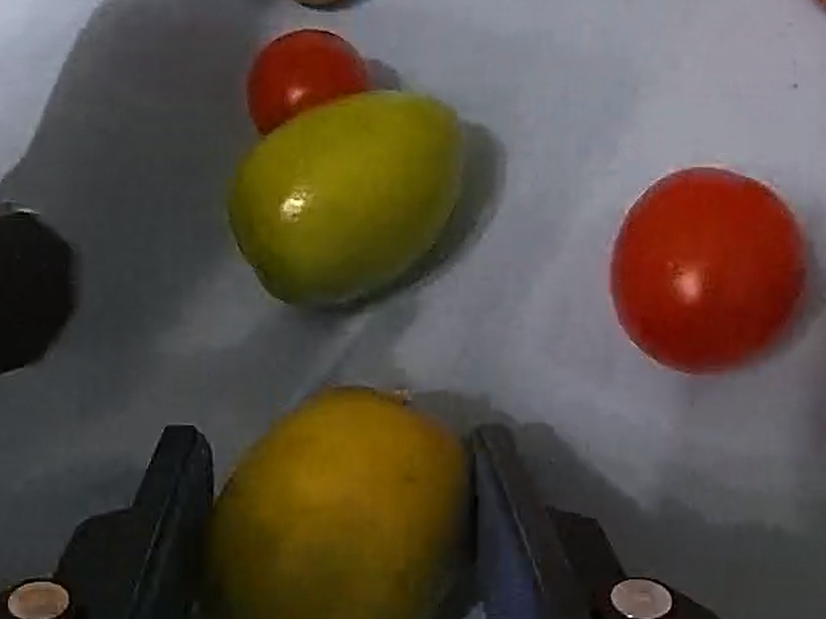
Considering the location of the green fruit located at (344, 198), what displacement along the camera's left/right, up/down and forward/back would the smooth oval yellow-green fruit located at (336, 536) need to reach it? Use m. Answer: right 0.001 metres, then up 0.044 metres, then forward 0.032 metres
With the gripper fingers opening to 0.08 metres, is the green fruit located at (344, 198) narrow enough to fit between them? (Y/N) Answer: Y
